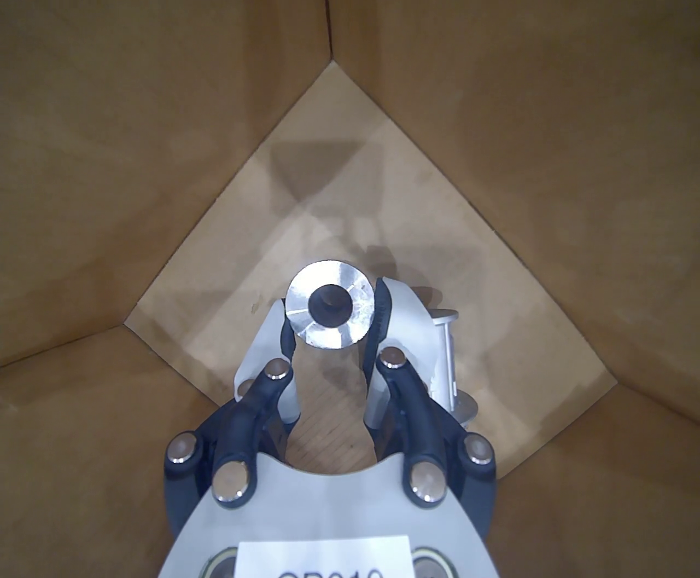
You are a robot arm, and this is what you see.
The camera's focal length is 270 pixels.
Operator: Tell me if the metal spool would slide into a 16 mm opening without touching the sides.
A: Yes
B: No
Robot: B: No
